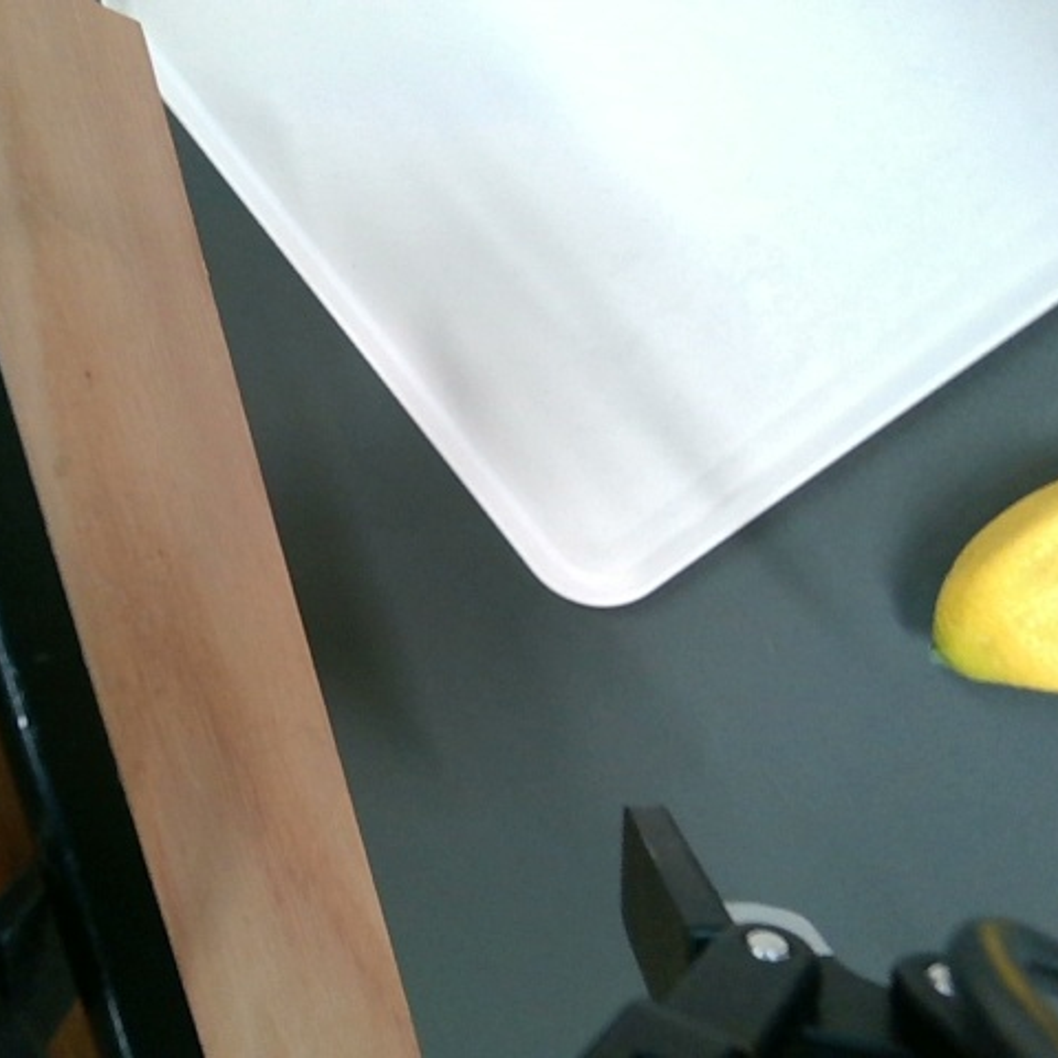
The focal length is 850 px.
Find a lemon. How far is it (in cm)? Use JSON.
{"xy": [1028, 594], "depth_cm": 24.9}
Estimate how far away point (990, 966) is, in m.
0.089
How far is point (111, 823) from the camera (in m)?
0.119
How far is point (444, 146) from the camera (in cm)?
33.8
